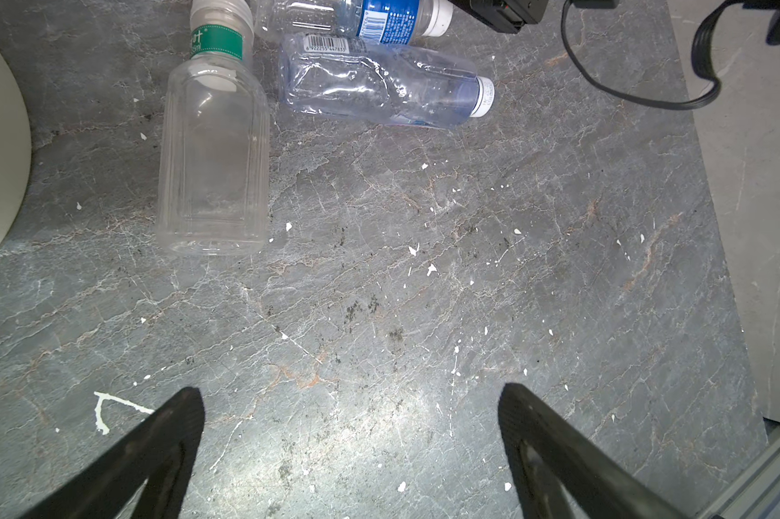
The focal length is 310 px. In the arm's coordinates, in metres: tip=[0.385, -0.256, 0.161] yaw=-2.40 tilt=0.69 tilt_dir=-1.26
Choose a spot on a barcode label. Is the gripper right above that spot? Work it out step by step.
Barcode label: at (318, 44)
Spot straight below the gripper: (286, 335)
Offset right in the picture ≈ 0.008 m
Offset up in the picture ≈ 0.184 m
Picture right, in the arm's axes = (cos(yaw), sin(yaw)) = (cos(-2.40), sin(-2.40)) = (-0.737, -0.675)
Picture up, in the arm's axes = (-sin(yaw), cos(yaw)) = (0.675, -0.737)
Move = offset right * picture right + offset up * picture up = 0.008 * (-0.737, -0.675) + 0.184 * (0.675, -0.737) = (0.118, -0.141) m
New position = tip + move = (0.385, -0.256) + (0.118, -0.141) = (0.503, -0.397) m
Length of the move = sqrt(0.118^2 + (-0.141)^2) = 0.184 m
Lined up (within 0.02 m)? 0.184 >= 0.02, so no
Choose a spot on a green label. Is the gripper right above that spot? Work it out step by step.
Green label: at (212, 37)
Spot straight below the gripper: (286, 335)
Offset right in the picture ≈ -0.057 m
Offset up in the picture ≈ 0.180 m
Picture right, in the arm's axes = (cos(yaw), sin(yaw)) = (cos(-2.40), sin(-2.40)) = (-0.737, -0.675)
Picture up, in the arm's axes = (-sin(yaw), cos(yaw)) = (0.675, -0.737)
Move = offset right * picture right + offset up * picture up = -0.057 * (-0.737, -0.675) + 0.180 * (0.675, -0.737) = (0.164, -0.094) m
New position = tip + move = (0.385, -0.256) + (0.164, -0.094) = (0.549, -0.350) m
Length of the move = sqrt(0.164^2 + (-0.094)^2) = 0.189 m
Lined up (within 0.02 m)? 0.189 >= 0.02, so no
